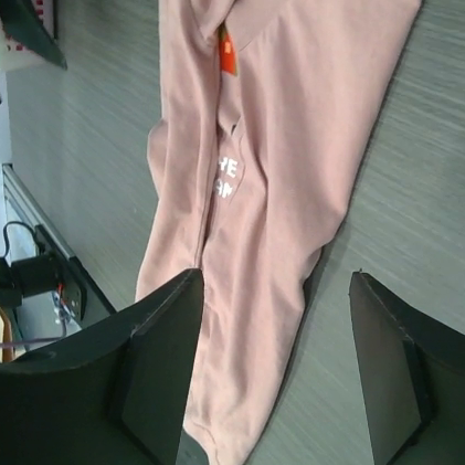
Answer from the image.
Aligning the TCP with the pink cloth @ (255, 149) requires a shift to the left.
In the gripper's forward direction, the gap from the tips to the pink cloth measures 0.155 m.
